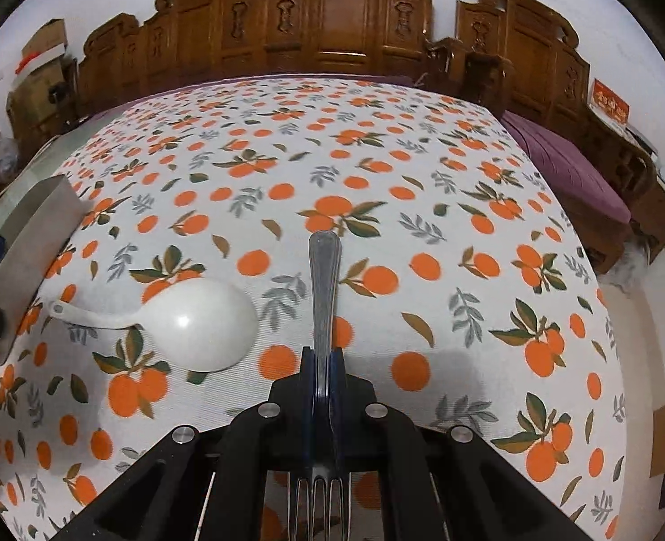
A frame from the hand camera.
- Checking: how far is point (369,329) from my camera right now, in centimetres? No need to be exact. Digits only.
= 14
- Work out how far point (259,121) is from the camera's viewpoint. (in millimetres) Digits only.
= 313
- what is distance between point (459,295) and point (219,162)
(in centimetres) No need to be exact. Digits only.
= 25
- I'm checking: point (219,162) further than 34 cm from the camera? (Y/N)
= N.
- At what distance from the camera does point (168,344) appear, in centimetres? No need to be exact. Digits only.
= 12
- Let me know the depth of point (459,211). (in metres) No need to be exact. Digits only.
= 0.21
